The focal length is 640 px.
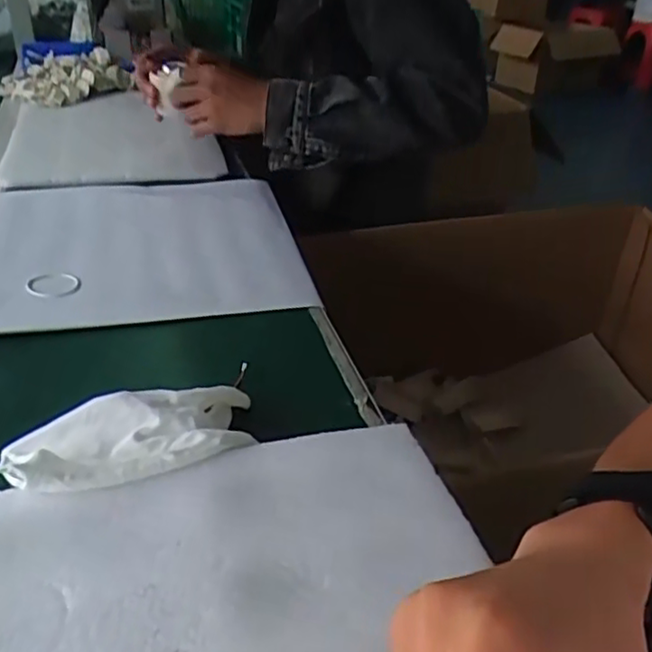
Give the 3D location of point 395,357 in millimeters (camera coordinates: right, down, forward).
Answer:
(123, 55, 1136)

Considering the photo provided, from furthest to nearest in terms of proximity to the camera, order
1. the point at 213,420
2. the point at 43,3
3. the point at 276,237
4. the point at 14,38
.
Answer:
the point at 43,3
the point at 14,38
the point at 276,237
the point at 213,420

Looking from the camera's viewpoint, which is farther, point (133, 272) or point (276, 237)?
point (276, 237)

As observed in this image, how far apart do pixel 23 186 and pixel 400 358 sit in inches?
25.62

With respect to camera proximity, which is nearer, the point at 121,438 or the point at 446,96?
the point at 121,438

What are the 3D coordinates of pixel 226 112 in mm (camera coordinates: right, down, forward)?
(-124, -266, 804)

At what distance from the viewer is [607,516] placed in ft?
0.92

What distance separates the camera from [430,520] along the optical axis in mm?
358

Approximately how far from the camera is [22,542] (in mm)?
335

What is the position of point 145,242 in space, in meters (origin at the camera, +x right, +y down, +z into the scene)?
(-0.174, -0.081, 0.622)

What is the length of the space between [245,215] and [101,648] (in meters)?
0.53

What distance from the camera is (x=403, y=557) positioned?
33.7 cm

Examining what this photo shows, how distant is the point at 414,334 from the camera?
110.6 centimetres

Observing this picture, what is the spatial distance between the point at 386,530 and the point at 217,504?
0.313 ft

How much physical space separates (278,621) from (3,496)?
176 millimetres

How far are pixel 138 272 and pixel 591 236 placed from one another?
2.375 ft

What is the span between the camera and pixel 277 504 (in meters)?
0.36

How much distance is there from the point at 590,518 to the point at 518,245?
75.8cm

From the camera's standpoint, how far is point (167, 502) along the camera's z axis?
362 mm

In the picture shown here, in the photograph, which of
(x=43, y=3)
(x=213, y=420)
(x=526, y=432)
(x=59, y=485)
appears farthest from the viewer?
(x=43, y=3)

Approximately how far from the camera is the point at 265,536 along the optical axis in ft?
1.13

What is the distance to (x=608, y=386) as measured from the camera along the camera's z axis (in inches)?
43.00

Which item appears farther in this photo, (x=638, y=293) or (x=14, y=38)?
(x=14, y=38)
